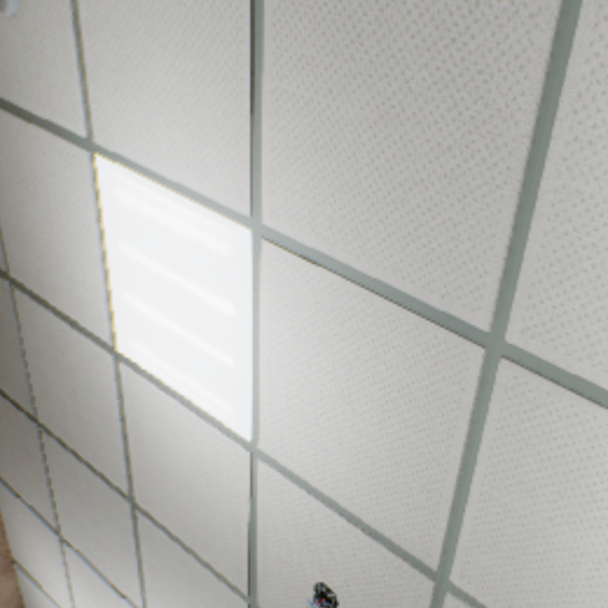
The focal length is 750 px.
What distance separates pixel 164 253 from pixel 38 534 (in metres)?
3.46

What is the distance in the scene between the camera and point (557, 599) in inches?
85.8

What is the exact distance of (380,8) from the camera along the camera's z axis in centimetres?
204

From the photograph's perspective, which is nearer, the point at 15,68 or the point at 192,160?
the point at 192,160

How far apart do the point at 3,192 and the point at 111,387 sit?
1105 mm

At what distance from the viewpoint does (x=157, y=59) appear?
110 inches

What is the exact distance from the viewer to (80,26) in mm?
3102

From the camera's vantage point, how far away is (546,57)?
5.71 feet

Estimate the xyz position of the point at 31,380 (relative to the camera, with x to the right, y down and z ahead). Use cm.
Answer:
(-160, 49, 468)

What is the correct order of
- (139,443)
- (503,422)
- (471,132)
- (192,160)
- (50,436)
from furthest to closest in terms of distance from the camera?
(50,436) > (139,443) > (192,160) > (503,422) > (471,132)

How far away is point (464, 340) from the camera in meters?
2.15

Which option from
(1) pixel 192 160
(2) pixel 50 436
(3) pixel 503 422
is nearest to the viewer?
(3) pixel 503 422

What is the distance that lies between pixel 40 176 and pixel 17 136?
8.3 inches

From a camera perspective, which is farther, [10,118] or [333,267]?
[10,118]

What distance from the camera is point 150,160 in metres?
3.03

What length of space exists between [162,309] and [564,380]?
74.7 inches

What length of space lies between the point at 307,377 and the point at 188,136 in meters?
0.95

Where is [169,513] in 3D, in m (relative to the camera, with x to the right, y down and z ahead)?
(-0.70, 1.13, 3.96)

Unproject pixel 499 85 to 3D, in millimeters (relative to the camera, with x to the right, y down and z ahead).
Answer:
(482, -518, 1848)

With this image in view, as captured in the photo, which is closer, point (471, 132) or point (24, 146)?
point (471, 132)

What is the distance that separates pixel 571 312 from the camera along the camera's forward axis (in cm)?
187

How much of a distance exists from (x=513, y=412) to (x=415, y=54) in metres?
1.01

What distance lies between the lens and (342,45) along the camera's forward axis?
2173 mm
